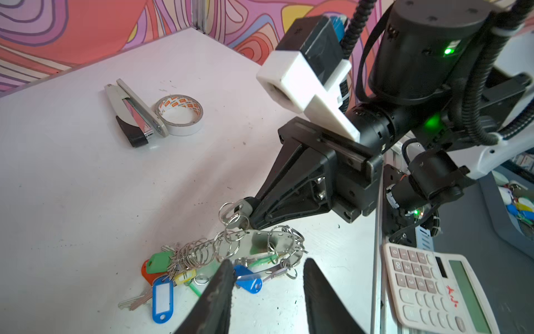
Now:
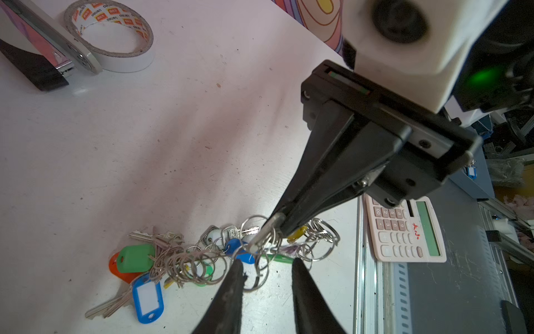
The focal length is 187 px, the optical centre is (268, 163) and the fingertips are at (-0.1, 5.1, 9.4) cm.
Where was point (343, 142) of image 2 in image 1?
[293, 160]
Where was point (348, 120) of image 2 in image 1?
[297, 147]
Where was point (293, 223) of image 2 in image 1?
[258, 214]
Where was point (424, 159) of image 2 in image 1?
[355, 174]
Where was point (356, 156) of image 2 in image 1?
[298, 167]
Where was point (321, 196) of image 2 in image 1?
[276, 194]
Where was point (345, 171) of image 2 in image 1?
[292, 178]
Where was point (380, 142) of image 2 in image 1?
[313, 158]
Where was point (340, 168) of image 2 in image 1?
[289, 176]
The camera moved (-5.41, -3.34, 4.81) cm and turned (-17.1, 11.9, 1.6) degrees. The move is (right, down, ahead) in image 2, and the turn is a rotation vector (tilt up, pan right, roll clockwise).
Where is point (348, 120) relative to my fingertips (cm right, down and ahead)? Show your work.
Match in image 1: (297, 147)
Lens distortion: small
With the camera's turn undone = (297, 147) rotated by (17.1, -11.9, -1.6) degrees = (257, 87)
Disparity in x = 257 − 348 = -91 px
Pixels from centre = 257 − 268 = -11 px
Depth = (focal length × move right − pixels from centre × move ahead) / disparity = (187 × (-5.41) − (-11) × 4.81) / (-91) = (-1011.67 − (-52.91)) / (-91) = -958.76 / (-91) = 10.5 cm
Right of the camera = (x − centre x) × depth / focal length = (348 − 268) × 10.5 / 187 = 4.5 cm
Down from the camera = (y − centre y) × depth / focal length = (120 − 163) × 10.5 / 187 = -2.4 cm
From the fingertips = (right, down, depth) − fingertips = (4.5, -2.4, 10.5) − (-0.1, 5.1, 9.4) = (4.6, -7.5, 1.1) cm
Between the fingers? no
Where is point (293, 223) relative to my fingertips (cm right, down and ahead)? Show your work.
Match in image 1: (258, 214)
Lens distortion: small
With the camera's turn undone = (258, 214) rotated by (17.1, -11.9, -1.6) degrees = (220, 158)
Disparity in x = 220 − 293 = -73 px
Pixels from centre = 220 − 268 = -48 px
Depth = (focal length × move right − pixels from centre × move ahead) / disparity = (187 × (-5.41) − (-48) × 4.81) / (-73) = (-1011.67 − (-230.88)) / (-73) = -780.79 / (-73) = 10.7 cm
Right of the camera ≈ 1.4 cm
Down from the camera ≈ 3.2 cm
From the fingertips = (right, down, depth) − fingertips = (1.4, 3.2, 10.7) − (-0.1, 5.1, 9.4) = (1.5, -1.9, 1.3) cm
Between the fingers? no
